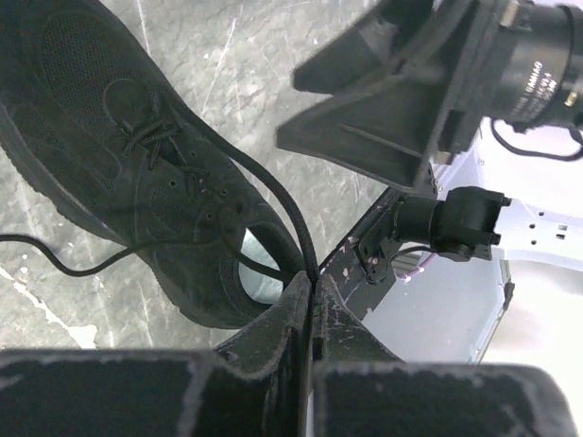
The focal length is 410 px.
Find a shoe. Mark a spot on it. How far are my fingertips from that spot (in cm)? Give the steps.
Where the fingertips would meet: at (315, 277), depth ≈ 14.9 cm
Shoe: at (104, 144), depth ≈ 23.3 cm
Forward = object depth − fingertip depth = 23.3 − 14.9 = 8.4 cm
Right of the fingertips ≈ -12.5 cm
Down from the fingertips ≈ -6.7 cm
Total distance = √(forward² + right² + down²) = √(8.4² + (-12.5)² + (-6.7)²) = 16.5 cm
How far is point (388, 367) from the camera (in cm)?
3.4
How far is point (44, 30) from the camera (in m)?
0.209
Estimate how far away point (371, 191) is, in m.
0.538
